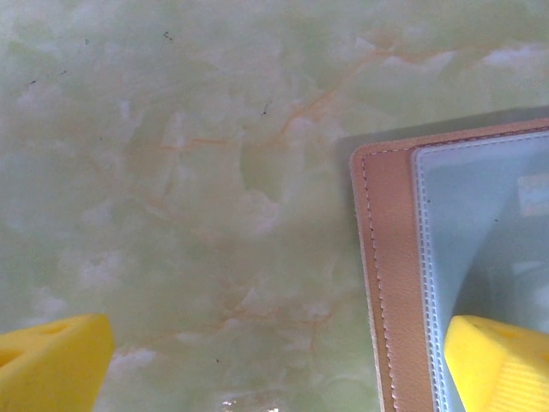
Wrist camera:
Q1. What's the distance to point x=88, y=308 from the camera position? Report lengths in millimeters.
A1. 111 millimetres

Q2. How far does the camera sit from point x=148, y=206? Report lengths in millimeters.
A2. 111 millimetres

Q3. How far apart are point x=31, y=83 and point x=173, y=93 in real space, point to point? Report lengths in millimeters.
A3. 52 millimetres

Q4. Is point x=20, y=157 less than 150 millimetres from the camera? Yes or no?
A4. Yes

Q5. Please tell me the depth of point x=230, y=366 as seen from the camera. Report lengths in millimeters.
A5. 106 millimetres

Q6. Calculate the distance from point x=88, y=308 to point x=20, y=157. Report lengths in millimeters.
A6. 58 millimetres

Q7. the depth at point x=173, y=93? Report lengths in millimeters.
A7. 112 millimetres

